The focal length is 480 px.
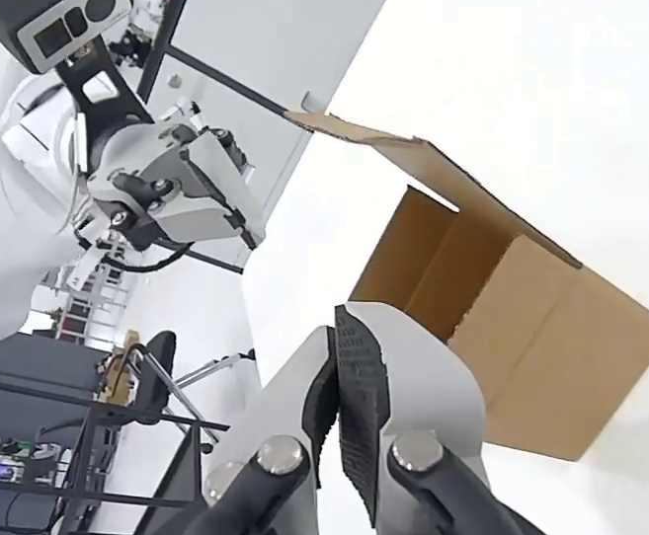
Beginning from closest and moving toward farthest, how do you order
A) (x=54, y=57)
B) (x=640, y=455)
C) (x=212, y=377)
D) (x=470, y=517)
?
(x=470, y=517) < (x=640, y=455) < (x=54, y=57) < (x=212, y=377)

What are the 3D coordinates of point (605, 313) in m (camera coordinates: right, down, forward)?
(0.107, 0.016, 0.170)

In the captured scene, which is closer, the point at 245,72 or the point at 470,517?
the point at 470,517

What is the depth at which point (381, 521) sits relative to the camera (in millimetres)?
82

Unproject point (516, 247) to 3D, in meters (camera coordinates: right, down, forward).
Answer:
(0.060, -0.007, 0.146)

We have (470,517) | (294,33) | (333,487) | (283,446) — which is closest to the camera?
(470,517)

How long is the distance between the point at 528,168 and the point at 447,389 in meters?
0.266

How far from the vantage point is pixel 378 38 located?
1.975 feet

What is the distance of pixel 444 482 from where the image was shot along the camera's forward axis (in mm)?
72

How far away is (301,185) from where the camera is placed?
669 millimetres

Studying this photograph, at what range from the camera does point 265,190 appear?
0.997m

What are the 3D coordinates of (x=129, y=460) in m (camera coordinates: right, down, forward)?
(-1.401, 1.366, 3.370)

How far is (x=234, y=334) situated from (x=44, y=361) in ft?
7.973

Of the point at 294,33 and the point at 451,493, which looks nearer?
the point at 451,493

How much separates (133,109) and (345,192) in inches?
10.08

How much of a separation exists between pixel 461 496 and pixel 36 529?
91.97 inches

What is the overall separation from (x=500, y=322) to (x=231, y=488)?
0.108 m

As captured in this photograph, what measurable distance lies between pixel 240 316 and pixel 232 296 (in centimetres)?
27.4

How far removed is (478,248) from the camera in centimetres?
22.2

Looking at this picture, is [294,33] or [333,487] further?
[294,33]

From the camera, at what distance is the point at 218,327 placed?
9.968 ft

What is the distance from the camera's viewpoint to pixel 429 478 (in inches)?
2.86

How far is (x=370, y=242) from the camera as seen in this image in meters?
0.462
